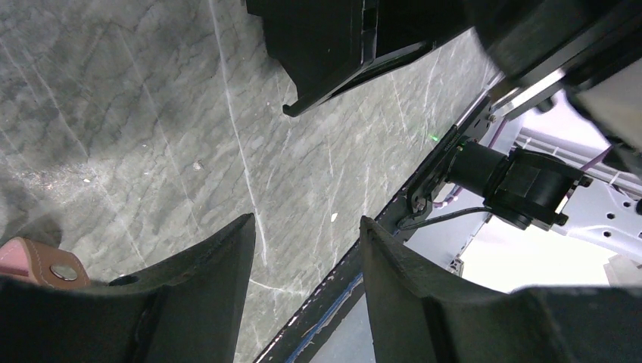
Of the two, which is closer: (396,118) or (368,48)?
(368,48)

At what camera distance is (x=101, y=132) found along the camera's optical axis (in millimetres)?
144

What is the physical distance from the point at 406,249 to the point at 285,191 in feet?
0.516

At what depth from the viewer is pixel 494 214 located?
1.289ft

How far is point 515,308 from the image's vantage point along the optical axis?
0.123ft

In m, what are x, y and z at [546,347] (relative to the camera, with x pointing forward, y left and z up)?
(0.033, -0.023, -0.017)

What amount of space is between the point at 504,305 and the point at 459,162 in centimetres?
42.4

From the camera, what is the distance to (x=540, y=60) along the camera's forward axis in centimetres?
8.2

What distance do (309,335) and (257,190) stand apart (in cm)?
25.2

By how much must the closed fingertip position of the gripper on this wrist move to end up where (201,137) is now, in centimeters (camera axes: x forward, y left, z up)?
(3.0, 5.9, 4.3)

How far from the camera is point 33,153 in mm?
130

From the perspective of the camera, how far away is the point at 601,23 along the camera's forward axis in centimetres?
7.4

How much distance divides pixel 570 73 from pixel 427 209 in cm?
39.7

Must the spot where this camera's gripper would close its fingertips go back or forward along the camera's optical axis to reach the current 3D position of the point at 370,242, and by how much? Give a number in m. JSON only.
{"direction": "back", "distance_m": 0.034}

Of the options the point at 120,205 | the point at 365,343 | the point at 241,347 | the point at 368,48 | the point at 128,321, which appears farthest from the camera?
the point at 365,343

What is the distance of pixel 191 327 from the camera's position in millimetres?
76

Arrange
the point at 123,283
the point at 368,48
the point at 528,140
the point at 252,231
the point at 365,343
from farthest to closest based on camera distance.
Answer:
the point at 528,140 → the point at 365,343 → the point at 252,231 → the point at 368,48 → the point at 123,283

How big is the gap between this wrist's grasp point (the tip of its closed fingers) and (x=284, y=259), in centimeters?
15.2

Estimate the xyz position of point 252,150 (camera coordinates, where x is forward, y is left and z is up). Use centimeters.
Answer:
(20.9, 4.3, 2.1)

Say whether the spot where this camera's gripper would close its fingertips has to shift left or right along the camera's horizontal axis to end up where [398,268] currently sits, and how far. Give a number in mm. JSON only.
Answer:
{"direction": "right", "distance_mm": 27}

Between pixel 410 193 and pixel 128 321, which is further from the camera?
pixel 410 193

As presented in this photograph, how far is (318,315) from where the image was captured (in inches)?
15.62

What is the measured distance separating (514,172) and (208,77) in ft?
1.177

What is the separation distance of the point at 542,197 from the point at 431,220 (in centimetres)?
12.9

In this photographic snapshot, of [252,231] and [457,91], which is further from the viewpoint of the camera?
[457,91]

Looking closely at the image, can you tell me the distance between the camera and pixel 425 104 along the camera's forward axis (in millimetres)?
344

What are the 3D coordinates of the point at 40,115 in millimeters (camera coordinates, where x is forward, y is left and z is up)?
(126, 109, 27)
